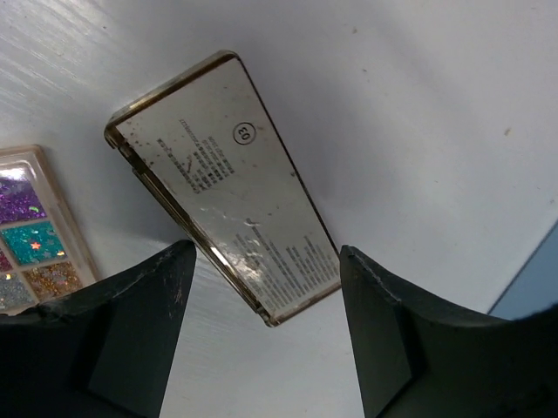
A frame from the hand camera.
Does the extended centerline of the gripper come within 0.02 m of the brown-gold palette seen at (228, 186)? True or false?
False.
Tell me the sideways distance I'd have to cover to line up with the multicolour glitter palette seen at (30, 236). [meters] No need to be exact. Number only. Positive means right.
-0.09
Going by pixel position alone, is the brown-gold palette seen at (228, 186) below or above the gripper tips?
Above.
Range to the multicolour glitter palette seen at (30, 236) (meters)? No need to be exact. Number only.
0.13
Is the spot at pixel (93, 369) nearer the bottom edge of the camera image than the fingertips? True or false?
True.
